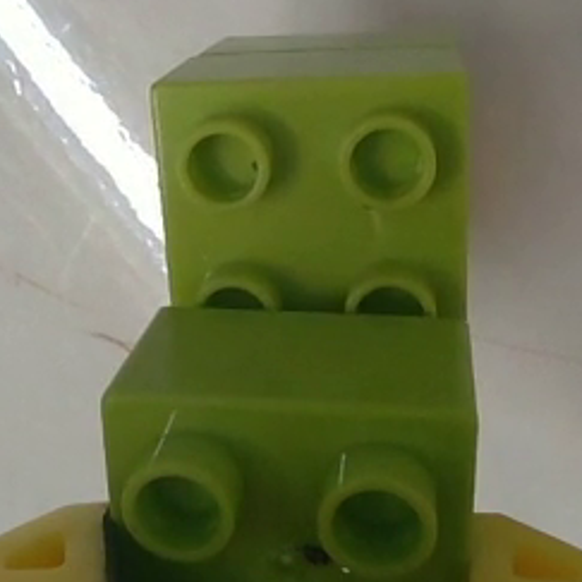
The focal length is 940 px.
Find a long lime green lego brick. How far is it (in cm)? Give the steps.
Location: (291, 451)
Endpoints: (113, 510), (467, 525)
Apparent span = √((467 − 113)² + (525 − 510)²) = 354 px
Actual span ≈ 3.0 cm
Depth = focal length × actual span / apparent span = 940 × 3.0 / 354 = 8.0 cm
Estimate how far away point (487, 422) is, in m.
0.185
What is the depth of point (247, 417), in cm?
7.8
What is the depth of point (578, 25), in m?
0.160
